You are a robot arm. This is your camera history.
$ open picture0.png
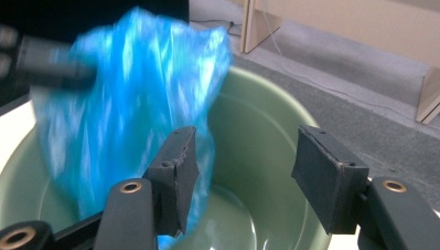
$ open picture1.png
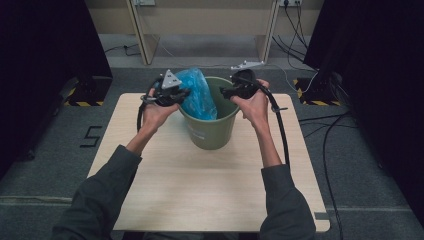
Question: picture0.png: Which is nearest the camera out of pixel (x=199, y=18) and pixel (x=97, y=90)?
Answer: pixel (x=97, y=90)

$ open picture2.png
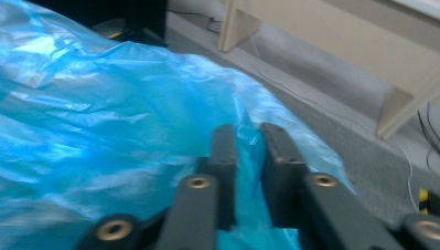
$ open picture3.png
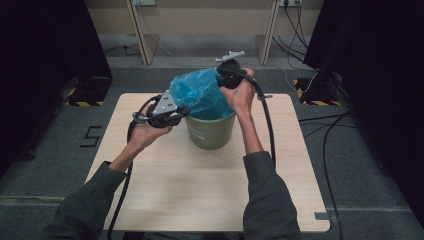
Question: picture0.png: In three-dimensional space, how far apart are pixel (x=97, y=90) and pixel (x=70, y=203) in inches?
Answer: 3.6 inches

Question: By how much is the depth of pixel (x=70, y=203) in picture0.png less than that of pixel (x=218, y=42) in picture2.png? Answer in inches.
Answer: 62.8 inches

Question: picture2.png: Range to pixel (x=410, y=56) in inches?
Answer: 45.8 inches

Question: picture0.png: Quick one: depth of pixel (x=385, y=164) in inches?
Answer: 46.1 inches

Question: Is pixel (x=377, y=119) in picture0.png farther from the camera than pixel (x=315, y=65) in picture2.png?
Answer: no

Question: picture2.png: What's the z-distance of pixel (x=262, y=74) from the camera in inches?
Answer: 65.1 inches

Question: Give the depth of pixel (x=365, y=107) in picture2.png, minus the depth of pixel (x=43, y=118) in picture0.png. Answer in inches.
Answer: 57.2 inches

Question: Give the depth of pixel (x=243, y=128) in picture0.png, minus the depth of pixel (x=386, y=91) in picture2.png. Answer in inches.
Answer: -61.1 inches

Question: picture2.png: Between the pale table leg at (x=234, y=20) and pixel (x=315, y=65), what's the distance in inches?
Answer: 29.1 inches

